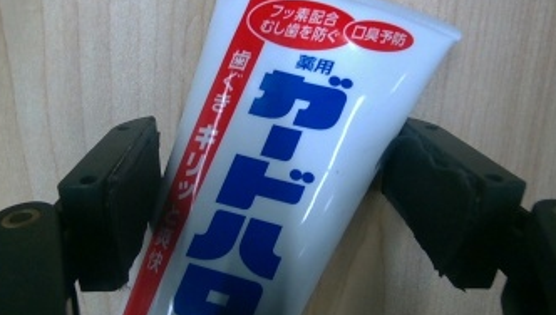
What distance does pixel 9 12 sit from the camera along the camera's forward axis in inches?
4.10

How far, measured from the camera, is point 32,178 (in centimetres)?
11.0

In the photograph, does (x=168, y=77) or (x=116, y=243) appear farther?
(x=168, y=77)

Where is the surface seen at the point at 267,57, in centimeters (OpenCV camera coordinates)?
(-0.3, -2.4, 8.6)

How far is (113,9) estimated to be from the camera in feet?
0.340

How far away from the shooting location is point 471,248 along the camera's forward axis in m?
0.071

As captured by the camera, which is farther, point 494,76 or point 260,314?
point 494,76

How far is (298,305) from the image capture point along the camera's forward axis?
0.085 meters

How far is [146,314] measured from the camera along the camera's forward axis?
0.266ft

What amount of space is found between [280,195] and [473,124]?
0.061 metres

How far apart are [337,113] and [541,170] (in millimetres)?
64

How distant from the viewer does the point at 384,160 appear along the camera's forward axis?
8.9 centimetres

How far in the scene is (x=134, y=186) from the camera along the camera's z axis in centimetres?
7.3

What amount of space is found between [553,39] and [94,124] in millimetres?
132

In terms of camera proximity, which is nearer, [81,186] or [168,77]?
[81,186]

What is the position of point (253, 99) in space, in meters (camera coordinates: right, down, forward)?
(-0.006, -0.014, 0.085)

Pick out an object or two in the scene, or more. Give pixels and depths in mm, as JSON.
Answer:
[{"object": "toothpaste tube", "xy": [288, 176], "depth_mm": 83}]

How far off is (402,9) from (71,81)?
0.319 feet
